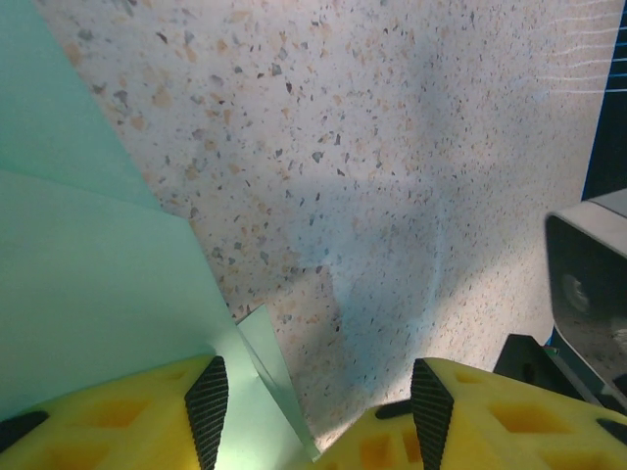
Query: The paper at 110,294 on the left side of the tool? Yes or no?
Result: Yes.
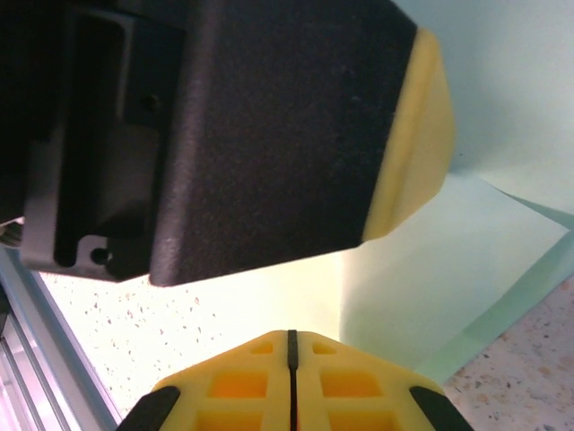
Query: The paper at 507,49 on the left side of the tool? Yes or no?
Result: No.
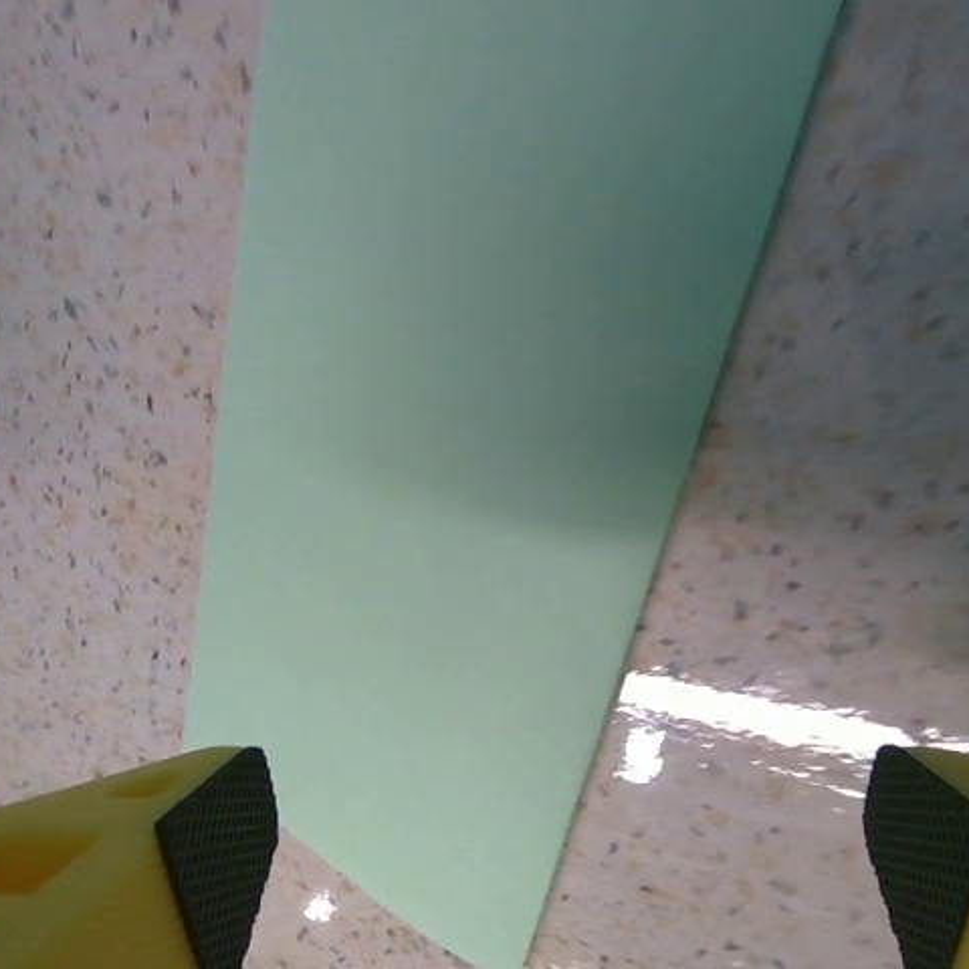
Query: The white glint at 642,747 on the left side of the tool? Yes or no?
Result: No.
